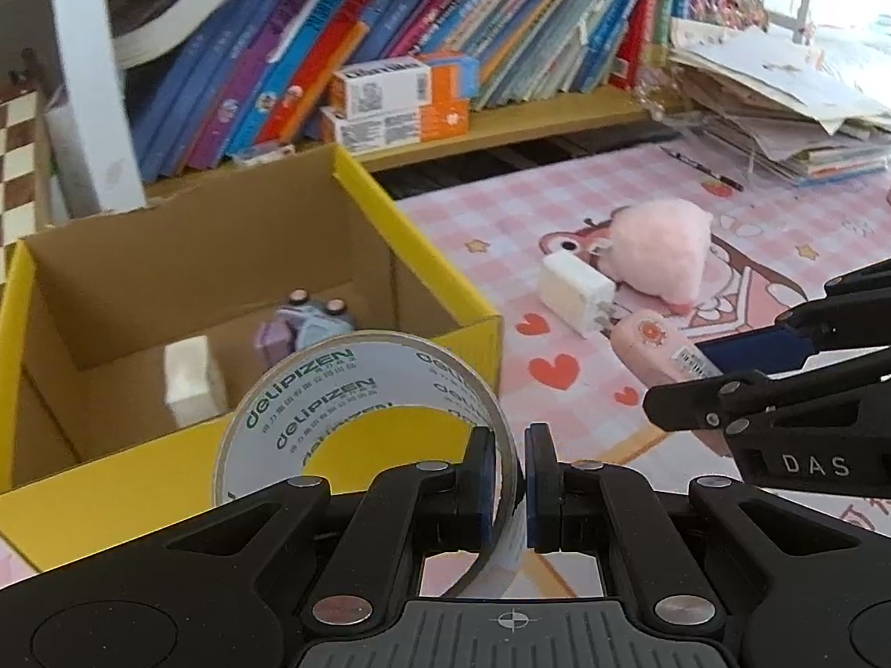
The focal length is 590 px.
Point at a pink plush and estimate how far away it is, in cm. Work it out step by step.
Position in the image: (660, 243)
Edge pixels: (612, 221), (704, 267)
Apparent size = √((704 − 612)² + (267 − 221)²) = 103 px
Real size ≈ 8.0 cm
Distance from the camera = focal length × real size ÷ apparent size = 590 × 8.0 ÷ 103 = 45.8 cm
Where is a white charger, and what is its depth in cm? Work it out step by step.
Position in the image: (577, 292)
Edge pixels: (558, 315), (591, 266)
Apparent size = √((591 − 558)² + (315 − 266)²) = 59 px
Real size ≈ 4.4 cm
Distance from the camera = focal length × real size ÷ apparent size = 590 × 4.4 ÷ 59 = 44.0 cm
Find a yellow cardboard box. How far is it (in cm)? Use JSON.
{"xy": [85, 466], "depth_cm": 16.7}
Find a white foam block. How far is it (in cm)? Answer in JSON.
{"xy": [193, 380], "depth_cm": 30.4}
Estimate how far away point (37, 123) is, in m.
0.360
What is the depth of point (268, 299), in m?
0.420
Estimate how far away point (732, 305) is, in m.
0.470
